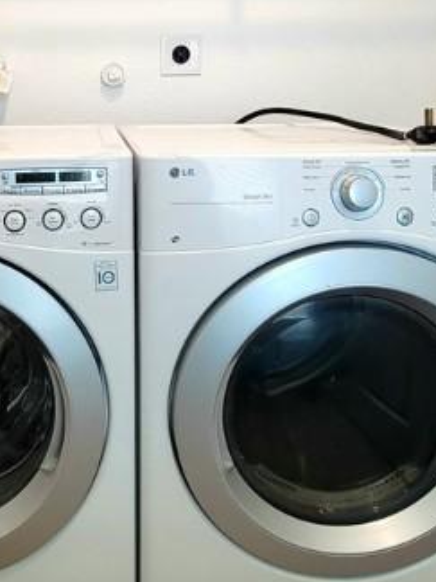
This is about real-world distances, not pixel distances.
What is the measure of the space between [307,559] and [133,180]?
2.16ft

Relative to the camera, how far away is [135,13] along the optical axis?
1.48m

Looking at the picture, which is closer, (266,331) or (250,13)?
(266,331)

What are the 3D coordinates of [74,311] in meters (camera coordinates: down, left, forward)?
(0.03, 0.22, 0.93)

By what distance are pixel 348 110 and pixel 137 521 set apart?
3.78 ft

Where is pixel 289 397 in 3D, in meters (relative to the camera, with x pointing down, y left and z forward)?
(0.17, -0.11, 1.15)

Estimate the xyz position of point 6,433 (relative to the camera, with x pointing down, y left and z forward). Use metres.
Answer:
(0.24, 0.37, 1.08)

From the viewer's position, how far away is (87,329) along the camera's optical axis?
0.94 meters

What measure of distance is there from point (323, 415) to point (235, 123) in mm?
733

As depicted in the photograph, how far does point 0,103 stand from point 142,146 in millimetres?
698

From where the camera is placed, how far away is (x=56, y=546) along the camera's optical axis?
41.3 inches

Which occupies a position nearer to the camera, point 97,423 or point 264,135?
point 97,423

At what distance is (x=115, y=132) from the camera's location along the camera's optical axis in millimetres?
1194

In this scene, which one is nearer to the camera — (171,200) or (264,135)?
(171,200)

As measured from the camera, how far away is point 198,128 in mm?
1266

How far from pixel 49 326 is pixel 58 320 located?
0.05ft

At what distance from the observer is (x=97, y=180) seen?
891mm

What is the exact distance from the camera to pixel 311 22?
5.22ft

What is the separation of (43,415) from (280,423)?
0.40m

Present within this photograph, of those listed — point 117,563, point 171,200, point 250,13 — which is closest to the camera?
point 171,200

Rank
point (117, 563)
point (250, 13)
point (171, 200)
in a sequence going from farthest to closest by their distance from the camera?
point (250, 13), point (117, 563), point (171, 200)

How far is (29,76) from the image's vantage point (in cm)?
146

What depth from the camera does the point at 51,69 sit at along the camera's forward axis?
147 centimetres
